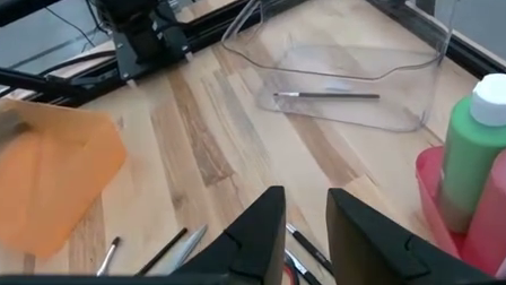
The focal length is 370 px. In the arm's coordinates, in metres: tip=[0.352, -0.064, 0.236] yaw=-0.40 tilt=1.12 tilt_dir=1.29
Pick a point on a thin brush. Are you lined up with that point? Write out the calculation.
Thin brush: pixel (329, 95)
Going straight down, the gripper lands: below the picture
Gap right in the picture ≈ 0.006 m
Gap up in the picture ≈ 0.319 m
Picture right, in the arm's axes = (cos(yaw), sin(yaw)) = (cos(-0.40), sin(-0.40)) = (0.921, -0.389)
Picture up, in the arm's axes = (-sin(yaw), cos(yaw)) = (0.389, 0.921)
Move = gap right × picture right + gap up × picture up = 0.006 × (0.921, -0.389) + 0.319 × (0.389, 0.921) = (0.130, 0.291) m
New position = tip + move = (0.352, -0.064) + (0.130, 0.291) = (0.482, 0.227) m
Distance to move = √(0.130² + 0.291²) = 0.319 m
Lined up (within 0.02 m)? 0.319 ≥ 0.02, so no
